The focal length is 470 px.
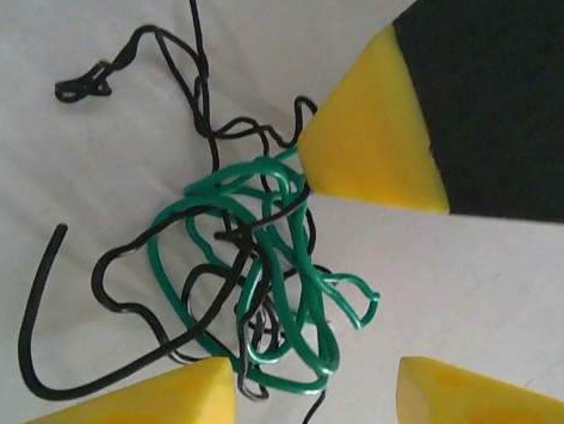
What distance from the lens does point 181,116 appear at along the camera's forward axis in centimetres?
14.4

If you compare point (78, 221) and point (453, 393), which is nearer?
point (453, 393)

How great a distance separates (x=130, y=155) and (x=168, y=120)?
1.6cm

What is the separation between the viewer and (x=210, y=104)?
0.148m

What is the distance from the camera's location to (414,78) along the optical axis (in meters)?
0.081

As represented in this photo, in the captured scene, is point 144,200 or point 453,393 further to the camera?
point 144,200

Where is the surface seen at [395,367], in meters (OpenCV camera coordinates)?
(0.046, 0.062, 0.186)

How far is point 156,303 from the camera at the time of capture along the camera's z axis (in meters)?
0.145

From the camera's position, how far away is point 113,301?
5.47 inches

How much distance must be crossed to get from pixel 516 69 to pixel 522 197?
0.019 m

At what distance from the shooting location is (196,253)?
14.9 cm

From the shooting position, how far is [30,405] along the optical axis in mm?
133

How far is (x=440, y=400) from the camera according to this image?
71 mm

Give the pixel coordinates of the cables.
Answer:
(266, 260)

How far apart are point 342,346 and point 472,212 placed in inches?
4.31

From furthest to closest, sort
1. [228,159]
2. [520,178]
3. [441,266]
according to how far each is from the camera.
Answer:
[441,266] > [228,159] > [520,178]

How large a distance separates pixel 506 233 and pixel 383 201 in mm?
143

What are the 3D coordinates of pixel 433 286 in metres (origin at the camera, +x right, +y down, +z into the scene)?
(0.063, 0.031, 0.192)
